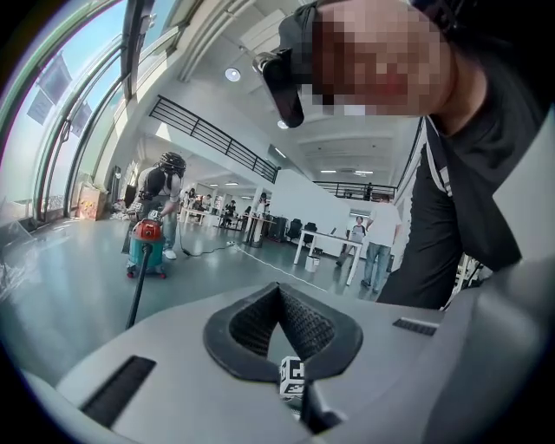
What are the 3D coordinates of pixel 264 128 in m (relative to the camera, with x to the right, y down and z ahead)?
(-0.732, -4.743, 5.957)

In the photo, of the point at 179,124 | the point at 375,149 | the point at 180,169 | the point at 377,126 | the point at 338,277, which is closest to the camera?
the point at 180,169

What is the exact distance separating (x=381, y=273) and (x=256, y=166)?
6.461 metres

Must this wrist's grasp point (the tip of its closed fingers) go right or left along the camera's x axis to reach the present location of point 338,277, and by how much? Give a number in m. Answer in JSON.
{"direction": "right", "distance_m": 1.205}

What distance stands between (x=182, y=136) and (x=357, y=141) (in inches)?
321.91

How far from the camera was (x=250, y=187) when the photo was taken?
7.059 m

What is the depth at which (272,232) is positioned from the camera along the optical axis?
226.55 inches

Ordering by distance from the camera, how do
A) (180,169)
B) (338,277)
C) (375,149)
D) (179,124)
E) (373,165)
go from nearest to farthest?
1. (180,169)
2. (338,277)
3. (179,124)
4. (375,149)
5. (373,165)

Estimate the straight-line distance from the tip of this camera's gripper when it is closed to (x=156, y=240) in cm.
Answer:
127.5

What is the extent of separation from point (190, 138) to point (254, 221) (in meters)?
3.683

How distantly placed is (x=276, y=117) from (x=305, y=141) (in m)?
2.308

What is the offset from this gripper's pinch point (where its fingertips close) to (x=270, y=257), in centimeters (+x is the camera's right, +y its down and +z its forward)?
(-18.0, 75.2, 261.7)

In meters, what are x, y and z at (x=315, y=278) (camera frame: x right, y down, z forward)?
(0.620, 0.984, 2.049)

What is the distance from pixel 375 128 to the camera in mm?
4727

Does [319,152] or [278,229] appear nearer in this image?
[278,229]

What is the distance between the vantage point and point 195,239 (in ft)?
8.172

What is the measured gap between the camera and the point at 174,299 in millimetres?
731

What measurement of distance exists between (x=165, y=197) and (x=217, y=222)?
187.70 inches

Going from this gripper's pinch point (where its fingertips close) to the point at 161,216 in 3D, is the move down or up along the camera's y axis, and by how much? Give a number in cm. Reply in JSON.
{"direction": "up", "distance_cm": 9.6}

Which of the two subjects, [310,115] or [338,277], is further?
[310,115]

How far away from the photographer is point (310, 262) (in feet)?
7.866

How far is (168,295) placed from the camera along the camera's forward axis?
2.433ft

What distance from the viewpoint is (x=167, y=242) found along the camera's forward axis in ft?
4.311

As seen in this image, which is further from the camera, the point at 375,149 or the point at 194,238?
the point at 375,149

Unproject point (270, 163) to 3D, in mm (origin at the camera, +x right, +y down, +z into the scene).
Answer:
(-496, -3493, 7651)

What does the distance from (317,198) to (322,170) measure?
5752 millimetres

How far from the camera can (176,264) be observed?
122.2cm
